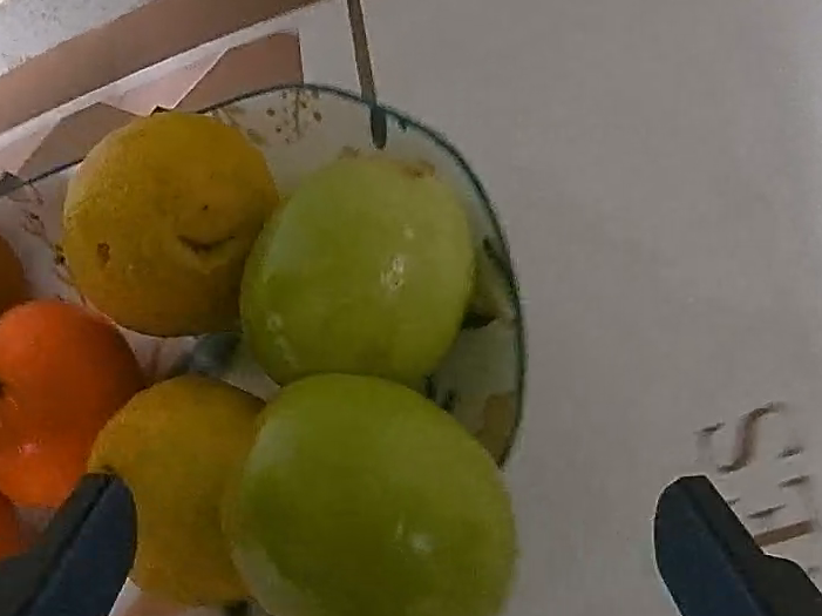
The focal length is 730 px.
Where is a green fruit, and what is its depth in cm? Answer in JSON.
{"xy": [368, 518], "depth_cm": 11.8}
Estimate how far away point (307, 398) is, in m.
0.133
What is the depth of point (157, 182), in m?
0.169
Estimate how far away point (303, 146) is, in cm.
21.4
